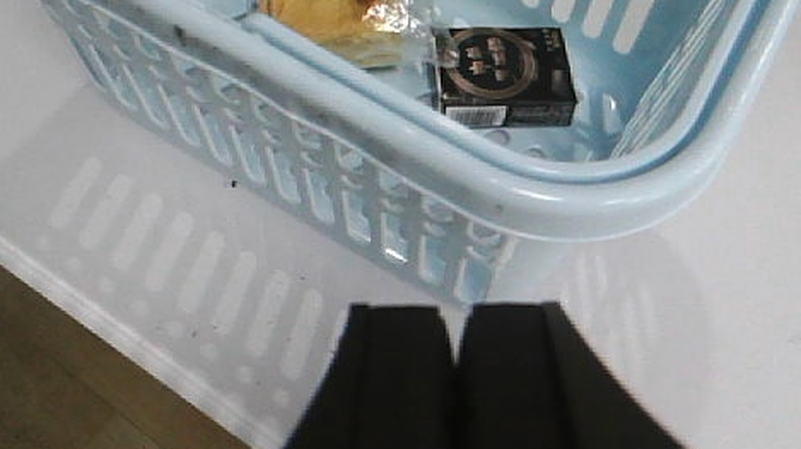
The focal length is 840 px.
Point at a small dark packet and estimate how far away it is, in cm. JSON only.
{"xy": [497, 75], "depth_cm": 43.4}
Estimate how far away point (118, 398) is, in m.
1.146
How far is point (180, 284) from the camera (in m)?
0.398
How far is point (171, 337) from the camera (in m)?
0.385
